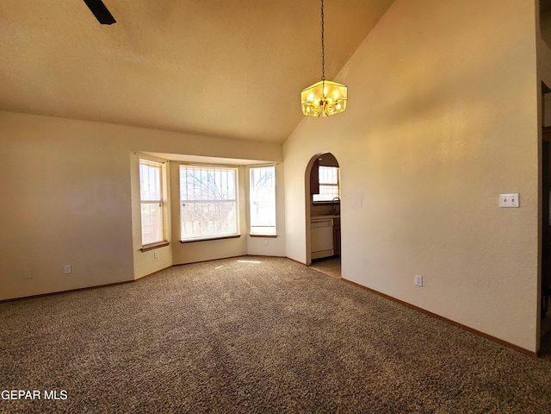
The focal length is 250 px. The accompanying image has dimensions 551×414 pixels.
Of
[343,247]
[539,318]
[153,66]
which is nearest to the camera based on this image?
[539,318]

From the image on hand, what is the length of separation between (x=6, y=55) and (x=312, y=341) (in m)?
4.19

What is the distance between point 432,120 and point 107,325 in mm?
3947

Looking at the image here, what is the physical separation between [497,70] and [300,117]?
9.51 ft

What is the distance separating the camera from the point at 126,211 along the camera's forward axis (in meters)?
3.85

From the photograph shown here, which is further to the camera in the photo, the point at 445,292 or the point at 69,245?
the point at 69,245

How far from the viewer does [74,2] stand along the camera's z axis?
2270 mm

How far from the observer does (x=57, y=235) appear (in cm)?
346

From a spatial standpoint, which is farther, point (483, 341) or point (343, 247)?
point (343, 247)

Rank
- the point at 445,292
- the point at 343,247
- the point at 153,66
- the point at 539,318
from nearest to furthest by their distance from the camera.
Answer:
the point at 539,318, the point at 445,292, the point at 153,66, the point at 343,247

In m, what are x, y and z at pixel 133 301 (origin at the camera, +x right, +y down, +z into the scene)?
(-1.83, 1.21, 3.16)

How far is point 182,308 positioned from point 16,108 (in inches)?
132

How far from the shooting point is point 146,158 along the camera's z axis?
422 centimetres

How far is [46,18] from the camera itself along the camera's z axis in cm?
235

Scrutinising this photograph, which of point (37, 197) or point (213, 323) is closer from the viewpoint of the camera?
point (213, 323)

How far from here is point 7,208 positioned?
321 cm

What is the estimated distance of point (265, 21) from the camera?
2836 millimetres

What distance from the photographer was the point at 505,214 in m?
2.02

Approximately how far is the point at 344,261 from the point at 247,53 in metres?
3.17

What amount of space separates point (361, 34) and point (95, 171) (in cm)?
418

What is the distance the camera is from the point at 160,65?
3033 millimetres

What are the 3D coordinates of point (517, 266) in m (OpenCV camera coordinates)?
(1.92, 0.47, 1.96)

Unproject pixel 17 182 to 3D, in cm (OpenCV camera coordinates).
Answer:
(-340, -32, 325)
